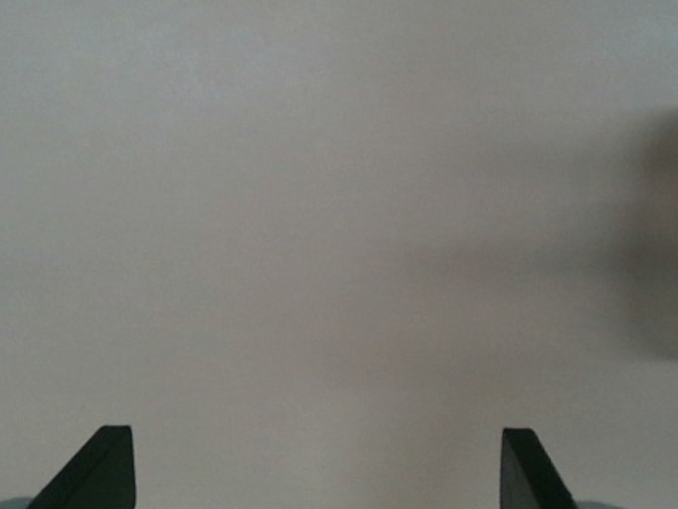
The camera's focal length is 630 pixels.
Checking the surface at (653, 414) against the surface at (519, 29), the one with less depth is the surface at (519, 29).
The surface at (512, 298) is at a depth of 25 in.
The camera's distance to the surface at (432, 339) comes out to 25 in.
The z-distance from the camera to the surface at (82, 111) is 24 in.
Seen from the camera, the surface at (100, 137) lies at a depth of 24 in.
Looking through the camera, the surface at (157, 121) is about 24 in away.
